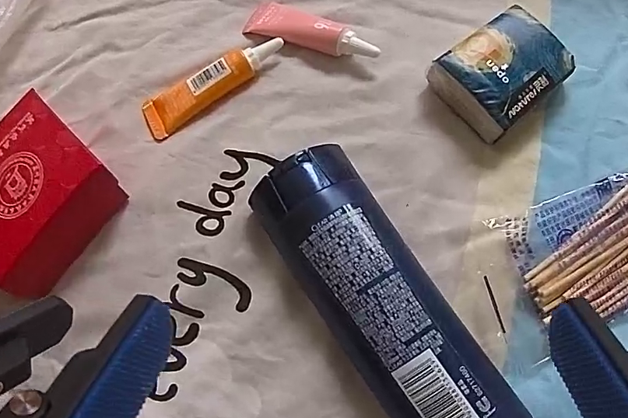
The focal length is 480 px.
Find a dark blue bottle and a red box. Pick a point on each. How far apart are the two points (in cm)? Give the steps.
Dark blue bottle: at (428, 372), depth ≈ 14.4 cm
Red box: at (30, 196), depth ≈ 16.0 cm
Difference across the image ≈ 16.5 cm
Depth difference = 16.0 − 14.4 = 1.6 cm
Total distance = √(difference across the image² + depth difference²) = √(16.5² + 1.6²) = 16.6 cm
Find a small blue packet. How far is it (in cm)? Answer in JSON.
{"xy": [497, 74], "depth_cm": 20.2}
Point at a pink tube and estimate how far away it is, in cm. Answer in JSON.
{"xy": [303, 29], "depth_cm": 22.6}
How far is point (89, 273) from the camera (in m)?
0.182
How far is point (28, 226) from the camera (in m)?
0.155
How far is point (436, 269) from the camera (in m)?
0.187
